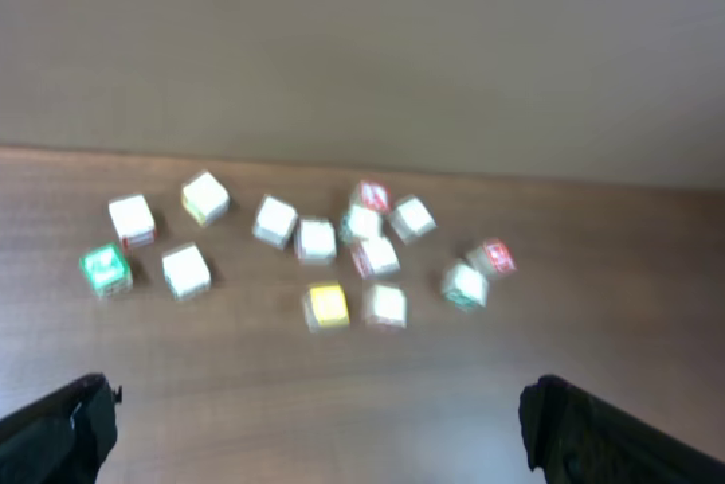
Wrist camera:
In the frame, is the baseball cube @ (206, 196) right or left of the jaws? left
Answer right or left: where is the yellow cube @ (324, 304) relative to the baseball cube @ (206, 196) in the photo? right
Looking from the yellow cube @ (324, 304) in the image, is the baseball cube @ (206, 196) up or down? up
